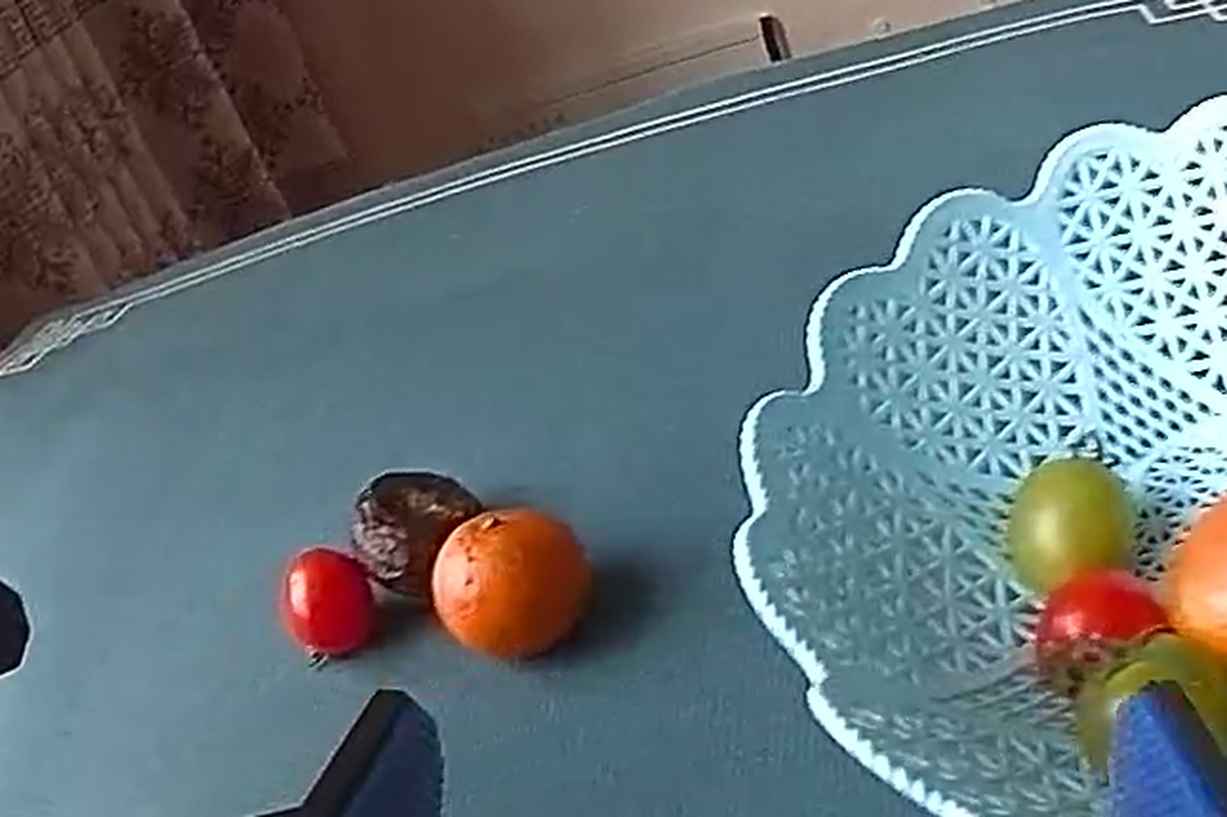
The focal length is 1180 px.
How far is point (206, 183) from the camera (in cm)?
111.4
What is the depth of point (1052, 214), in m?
0.290
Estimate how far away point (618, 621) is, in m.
0.293
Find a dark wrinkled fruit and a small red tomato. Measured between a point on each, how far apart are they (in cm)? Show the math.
Dark wrinkled fruit: at (410, 511), depth ≈ 31.3 cm
Small red tomato: at (1088, 616), depth ≈ 21.4 cm
Offset in the image plane ≈ 16.1 cm
Depth offset = 31.3 - 21.4 = 9.9 cm
Straight-line distance = sqrt(offset in the image plane^2 + depth offset^2) = sqrt(16.1^2 + 9.9^2) = 18.9 cm
